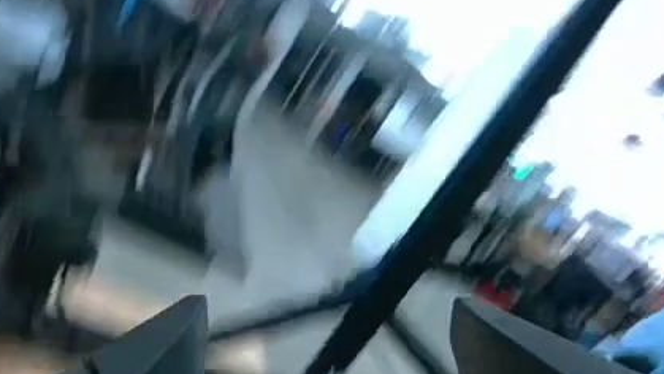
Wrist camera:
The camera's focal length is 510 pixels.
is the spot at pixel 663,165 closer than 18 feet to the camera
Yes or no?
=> Yes
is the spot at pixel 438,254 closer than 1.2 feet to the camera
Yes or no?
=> No
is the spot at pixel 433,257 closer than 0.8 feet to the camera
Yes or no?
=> No
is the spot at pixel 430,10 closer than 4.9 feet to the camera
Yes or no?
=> No
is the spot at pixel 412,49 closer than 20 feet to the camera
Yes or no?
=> Yes
